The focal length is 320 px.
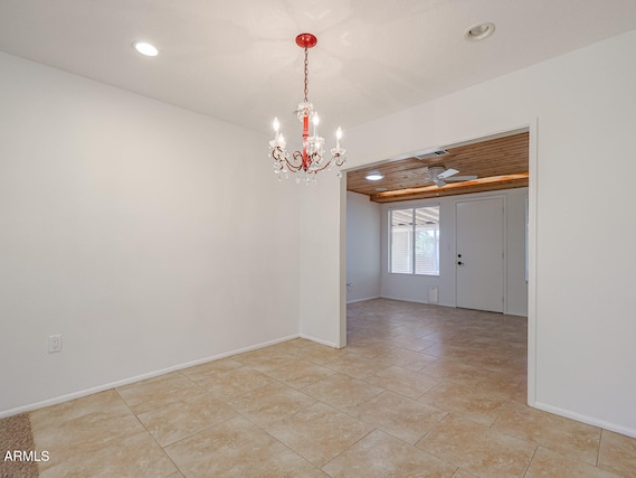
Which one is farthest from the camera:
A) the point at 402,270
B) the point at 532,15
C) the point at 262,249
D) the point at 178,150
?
the point at 402,270

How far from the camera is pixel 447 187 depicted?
21.6ft

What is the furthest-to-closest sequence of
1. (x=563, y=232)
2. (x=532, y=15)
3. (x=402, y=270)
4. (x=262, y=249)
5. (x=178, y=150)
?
(x=402, y=270)
(x=262, y=249)
(x=178, y=150)
(x=563, y=232)
(x=532, y=15)

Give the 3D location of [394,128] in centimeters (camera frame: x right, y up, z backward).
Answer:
(82, 119, -340)

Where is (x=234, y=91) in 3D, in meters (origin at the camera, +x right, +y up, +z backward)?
(-0.77, 1.37, -2.97)

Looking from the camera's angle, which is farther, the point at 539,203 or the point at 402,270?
the point at 402,270

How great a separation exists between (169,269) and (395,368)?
2.54 metres

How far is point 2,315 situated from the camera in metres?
2.44

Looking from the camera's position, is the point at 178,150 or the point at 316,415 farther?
the point at 178,150

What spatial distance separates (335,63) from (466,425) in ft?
9.36

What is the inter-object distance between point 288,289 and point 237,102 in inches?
93.7

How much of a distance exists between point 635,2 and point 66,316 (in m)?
4.53

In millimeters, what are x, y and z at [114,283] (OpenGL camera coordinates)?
(-1838, -405, -2937)

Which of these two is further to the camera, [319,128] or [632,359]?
[319,128]

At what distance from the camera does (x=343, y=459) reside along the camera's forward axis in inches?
74.6

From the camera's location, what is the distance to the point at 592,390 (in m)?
2.20

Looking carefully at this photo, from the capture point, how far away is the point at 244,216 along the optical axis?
3874mm

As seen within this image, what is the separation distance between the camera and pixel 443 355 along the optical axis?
373cm

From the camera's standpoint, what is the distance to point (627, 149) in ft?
6.79

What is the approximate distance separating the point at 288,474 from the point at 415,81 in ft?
9.90

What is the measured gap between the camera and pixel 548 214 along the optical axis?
239 cm

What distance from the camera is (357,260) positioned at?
750 cm

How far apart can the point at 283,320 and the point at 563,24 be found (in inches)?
155
